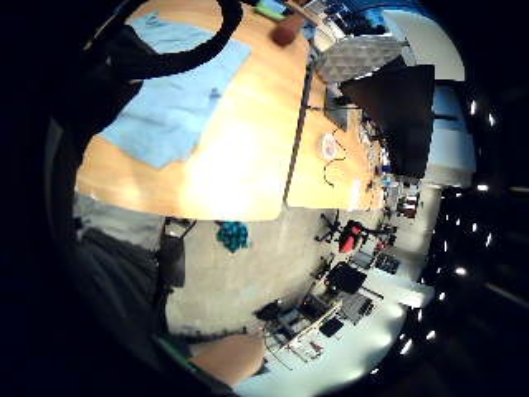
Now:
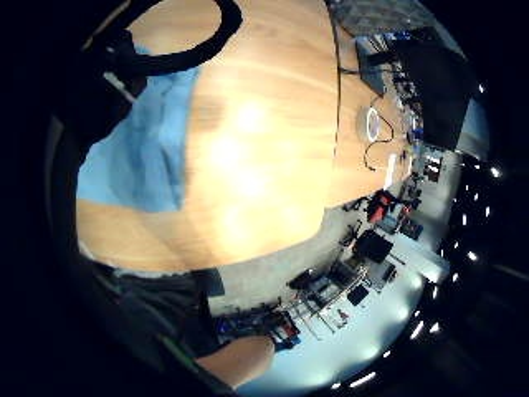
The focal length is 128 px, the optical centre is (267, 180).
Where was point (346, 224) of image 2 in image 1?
[318, 255]
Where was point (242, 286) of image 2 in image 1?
[204, 308]
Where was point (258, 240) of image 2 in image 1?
[230, 203]
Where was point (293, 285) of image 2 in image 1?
[260, 315]
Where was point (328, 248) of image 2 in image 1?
[299, 279]
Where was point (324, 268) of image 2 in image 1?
[295, 301]
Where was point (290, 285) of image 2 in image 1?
[257, 314]
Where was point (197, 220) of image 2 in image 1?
[194, 169]
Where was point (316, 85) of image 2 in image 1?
[283, 111]
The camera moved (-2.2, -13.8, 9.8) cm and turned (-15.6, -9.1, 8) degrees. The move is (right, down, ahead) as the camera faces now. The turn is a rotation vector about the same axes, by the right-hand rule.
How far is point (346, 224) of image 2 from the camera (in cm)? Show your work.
Same point in image 1: (318, 255)
Lens distortion: too large to triangulate
Depth by eye ≈ 190.2 cm
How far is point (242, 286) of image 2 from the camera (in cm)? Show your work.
Same point in image 1: (204, 308)
Lens distortion: too large to triangulate
Depth by eye ≈ 137.4 cm
